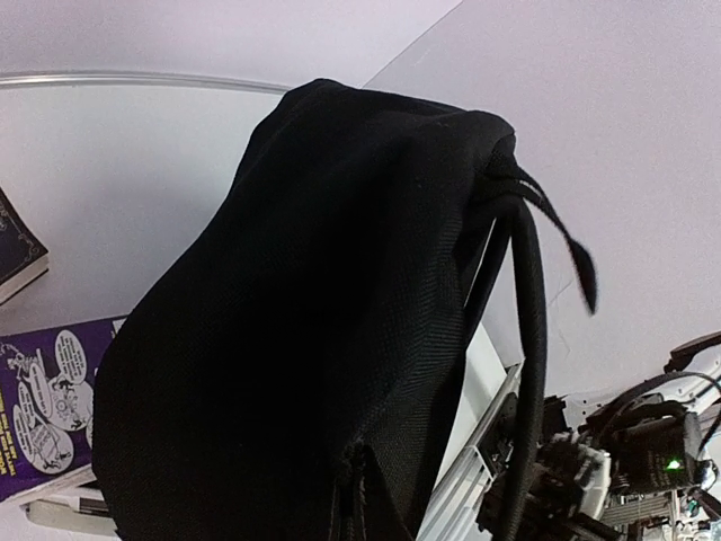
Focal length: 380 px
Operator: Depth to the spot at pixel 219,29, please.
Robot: 488 mm
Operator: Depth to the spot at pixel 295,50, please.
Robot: 627 mm
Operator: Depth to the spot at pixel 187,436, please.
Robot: 101 mm
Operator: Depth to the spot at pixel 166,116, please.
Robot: 460 mm
